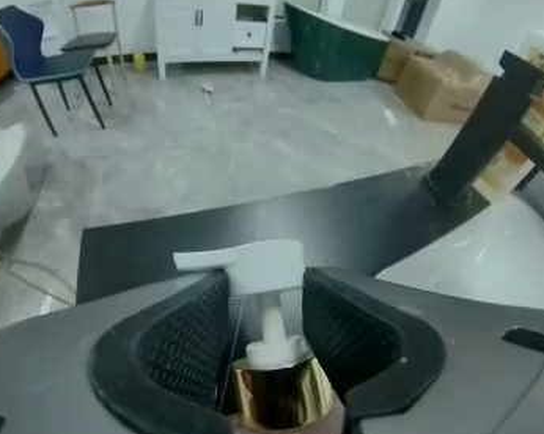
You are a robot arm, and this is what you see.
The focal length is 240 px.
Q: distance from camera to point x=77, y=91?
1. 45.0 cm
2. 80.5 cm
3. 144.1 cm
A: 3
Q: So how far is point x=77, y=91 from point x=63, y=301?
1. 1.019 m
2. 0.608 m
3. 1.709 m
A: 3
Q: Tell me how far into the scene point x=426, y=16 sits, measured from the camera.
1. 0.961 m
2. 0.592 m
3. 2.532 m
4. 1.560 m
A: 3
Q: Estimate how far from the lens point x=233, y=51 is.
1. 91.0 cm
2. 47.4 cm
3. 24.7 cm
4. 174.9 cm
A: 4
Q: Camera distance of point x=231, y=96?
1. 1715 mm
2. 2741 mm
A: 1
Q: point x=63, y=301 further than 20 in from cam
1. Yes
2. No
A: 1
